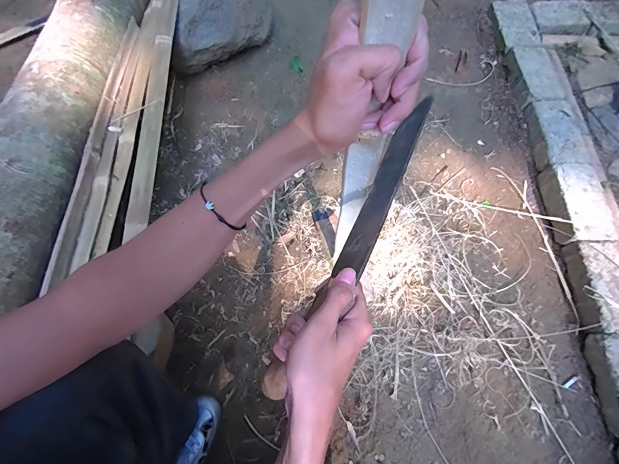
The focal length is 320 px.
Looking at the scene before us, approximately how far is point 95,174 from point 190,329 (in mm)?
368

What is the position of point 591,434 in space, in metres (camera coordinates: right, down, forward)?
(0.581, 0.419, 0.660)

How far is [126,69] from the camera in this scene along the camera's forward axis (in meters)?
0.727

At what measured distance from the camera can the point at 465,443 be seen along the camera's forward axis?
653 mm

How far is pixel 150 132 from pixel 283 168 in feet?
1.804

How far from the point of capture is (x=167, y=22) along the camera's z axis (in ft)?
2.583

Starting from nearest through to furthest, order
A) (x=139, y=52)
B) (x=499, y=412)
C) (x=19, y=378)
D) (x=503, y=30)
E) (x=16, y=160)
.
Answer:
(x=19, y=378) < (x=16, y=160) < (x=499, y=412) < (x=139, y=52) < (x=503, y=30)

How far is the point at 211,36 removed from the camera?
843 millimetres

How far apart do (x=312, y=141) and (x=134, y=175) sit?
539 millimetres

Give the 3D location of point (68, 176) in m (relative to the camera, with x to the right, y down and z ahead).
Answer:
(-0.446, -0.103, 0.592)

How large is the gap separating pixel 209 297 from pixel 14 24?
1101 mm

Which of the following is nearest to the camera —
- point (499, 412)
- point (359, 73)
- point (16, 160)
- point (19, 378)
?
point (359, 73)

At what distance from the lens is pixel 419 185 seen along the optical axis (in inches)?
34.55

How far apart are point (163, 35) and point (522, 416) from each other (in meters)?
1.165

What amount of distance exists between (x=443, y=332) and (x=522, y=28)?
98.1cm

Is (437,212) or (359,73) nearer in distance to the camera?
(359,73)

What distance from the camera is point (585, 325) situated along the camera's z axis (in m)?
0.700

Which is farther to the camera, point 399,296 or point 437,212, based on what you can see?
point 437,212

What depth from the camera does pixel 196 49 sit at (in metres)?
0.846

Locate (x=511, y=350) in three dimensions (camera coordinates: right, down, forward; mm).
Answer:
(445, 262, 705)

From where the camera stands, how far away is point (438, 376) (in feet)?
2.270

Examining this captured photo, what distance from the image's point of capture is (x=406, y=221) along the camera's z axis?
784 mm

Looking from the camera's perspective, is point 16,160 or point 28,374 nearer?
point 28,374
